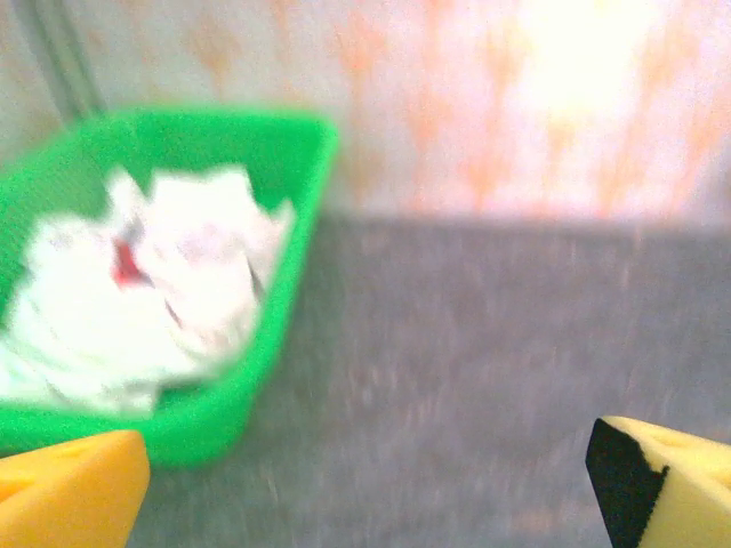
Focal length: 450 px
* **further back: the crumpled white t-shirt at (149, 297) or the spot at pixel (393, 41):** spot at pixel (393, 41)
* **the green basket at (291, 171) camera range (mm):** 483
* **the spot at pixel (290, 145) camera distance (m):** 0.470
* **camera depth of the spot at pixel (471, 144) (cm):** 47.8
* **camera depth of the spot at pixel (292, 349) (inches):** 13.8
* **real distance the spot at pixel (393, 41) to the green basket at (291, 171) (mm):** 164
